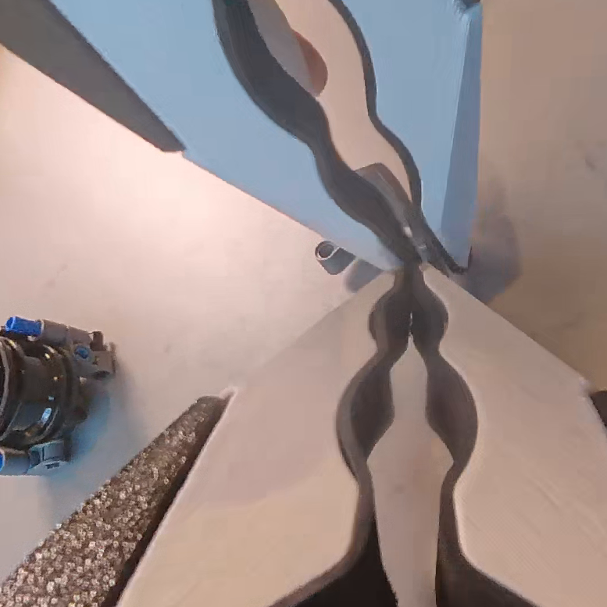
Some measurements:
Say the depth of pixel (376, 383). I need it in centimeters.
10.1 centimeters
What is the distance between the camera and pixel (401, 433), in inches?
6.3 inches
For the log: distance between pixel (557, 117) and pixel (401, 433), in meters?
0.102 meters
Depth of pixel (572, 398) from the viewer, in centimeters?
9.0 centimeters
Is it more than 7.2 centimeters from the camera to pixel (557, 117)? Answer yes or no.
yes
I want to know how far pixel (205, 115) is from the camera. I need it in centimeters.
12.7 centimeters
